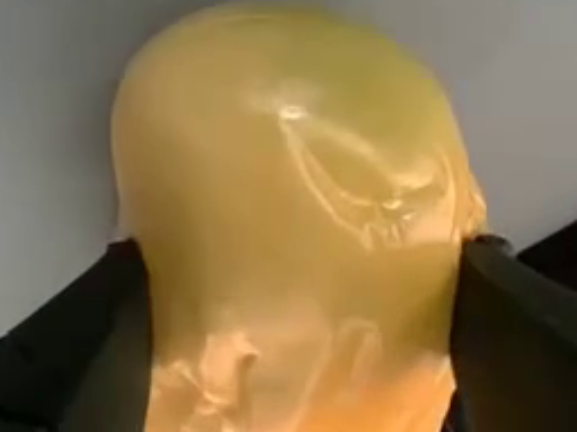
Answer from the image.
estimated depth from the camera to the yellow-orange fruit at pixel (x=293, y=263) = 3.9in.
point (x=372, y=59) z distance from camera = 3.9in.
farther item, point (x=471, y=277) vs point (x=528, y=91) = Point (x=528, y=91).
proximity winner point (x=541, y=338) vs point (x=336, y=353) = Point (x=541, y=338).
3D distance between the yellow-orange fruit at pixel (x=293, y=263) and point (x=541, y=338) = 1.3in.
